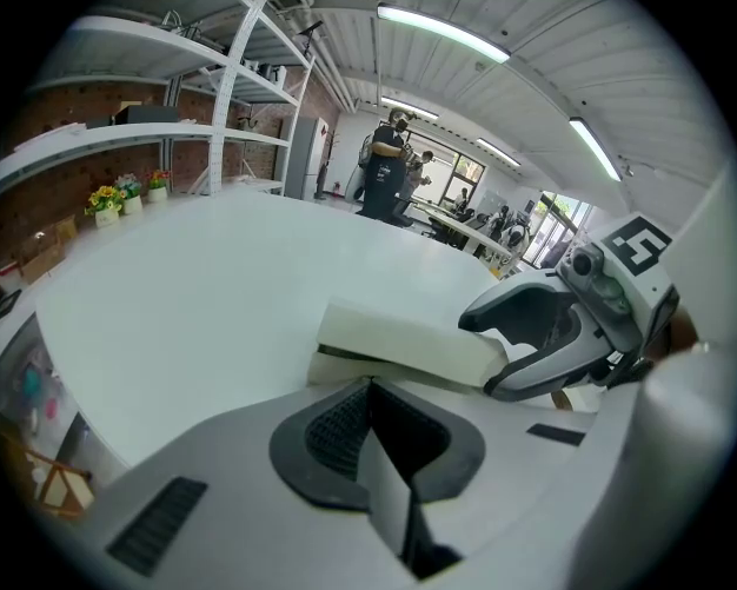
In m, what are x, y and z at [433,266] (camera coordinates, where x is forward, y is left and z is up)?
(0.358, -0.138, 0.059)

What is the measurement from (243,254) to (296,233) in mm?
112

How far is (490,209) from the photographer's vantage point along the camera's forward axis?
4.191m

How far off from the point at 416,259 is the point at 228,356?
13.48 inches

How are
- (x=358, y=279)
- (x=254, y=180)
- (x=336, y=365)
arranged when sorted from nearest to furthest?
(x=336, y=365) < (x=358, y=279) < (x=254, y=180)

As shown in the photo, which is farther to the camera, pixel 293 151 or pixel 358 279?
pixel 293 151

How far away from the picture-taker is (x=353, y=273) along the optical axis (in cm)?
24.2

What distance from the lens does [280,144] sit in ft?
4.005

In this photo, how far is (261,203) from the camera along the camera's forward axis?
0.381 m

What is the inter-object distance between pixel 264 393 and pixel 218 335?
0.062m

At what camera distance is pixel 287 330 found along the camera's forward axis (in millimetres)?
140

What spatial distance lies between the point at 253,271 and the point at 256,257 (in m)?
0.034

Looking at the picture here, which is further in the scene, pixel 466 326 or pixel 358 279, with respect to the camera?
pixel 358 279

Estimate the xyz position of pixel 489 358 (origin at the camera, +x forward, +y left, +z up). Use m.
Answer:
(0.135, -0.107, -0.057)

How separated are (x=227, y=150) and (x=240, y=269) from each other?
86.83 inches

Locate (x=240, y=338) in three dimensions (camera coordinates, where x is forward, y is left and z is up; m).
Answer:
(0.119, 0.099, -0.034)

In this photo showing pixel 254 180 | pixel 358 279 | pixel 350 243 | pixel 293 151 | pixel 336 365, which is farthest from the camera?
pixel 293 151

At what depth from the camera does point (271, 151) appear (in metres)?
1.922

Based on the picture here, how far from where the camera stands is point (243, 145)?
4.412ft

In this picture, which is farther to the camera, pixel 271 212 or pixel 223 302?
pixel 271 212

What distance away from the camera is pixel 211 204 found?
0.304 m

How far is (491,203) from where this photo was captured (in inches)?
161.54

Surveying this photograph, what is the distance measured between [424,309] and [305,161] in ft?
9.253
